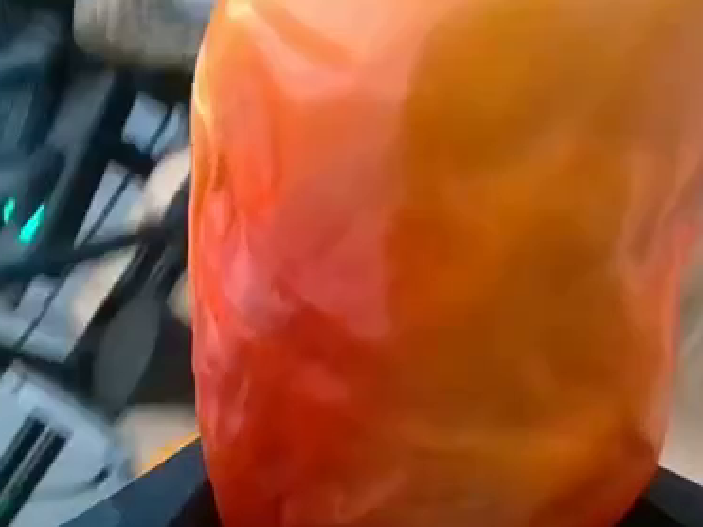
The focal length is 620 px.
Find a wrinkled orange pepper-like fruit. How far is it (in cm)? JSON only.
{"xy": [457, 137], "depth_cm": 6.0}
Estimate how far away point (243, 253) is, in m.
0.069
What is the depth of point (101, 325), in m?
0.587
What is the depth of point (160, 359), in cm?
51.5
